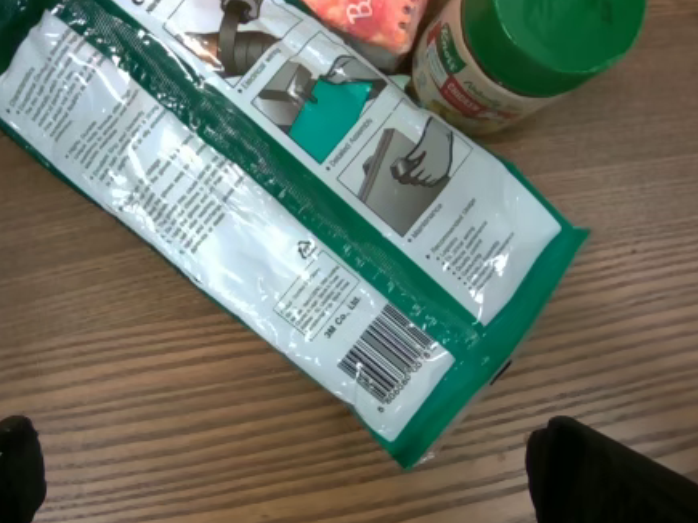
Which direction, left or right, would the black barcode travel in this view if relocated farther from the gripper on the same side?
Right.
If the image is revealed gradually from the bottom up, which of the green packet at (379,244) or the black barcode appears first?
The black barcode.
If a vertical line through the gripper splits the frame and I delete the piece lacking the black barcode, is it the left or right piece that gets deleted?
Left.
